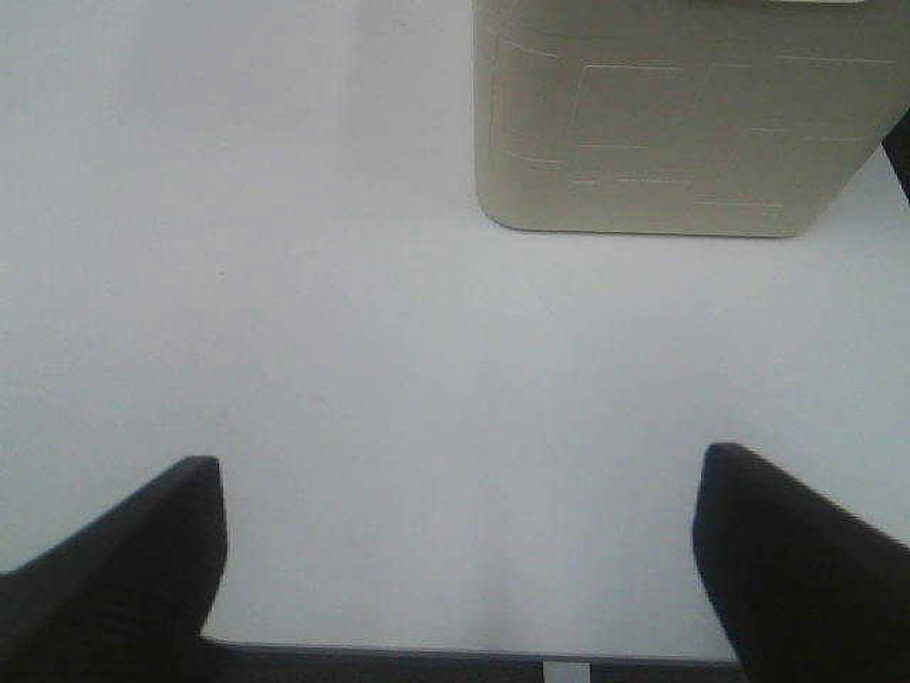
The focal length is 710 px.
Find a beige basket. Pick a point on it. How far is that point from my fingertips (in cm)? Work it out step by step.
Where the fingertips would meet: at (456, 502), depth ≈ 12.0 cm
Beige basket: at (693, 117), depth ≈ 34.1 cm
Ahead = object depth - fingertip depth = 34.1 - 12.0 = 22.1 cm
Right of the fingertips ≈ 11.3 cm
Down from the fingertips ≈ -12.6 cm
Distance = sqrt(ahead^2 + right^2 + down^2) = sqrt(22.1^2 + 11.3^2 + (-12.6)^2) = 27.8 cm
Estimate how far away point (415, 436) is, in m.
0.359
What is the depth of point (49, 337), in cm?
38.4
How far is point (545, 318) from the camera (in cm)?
40.1
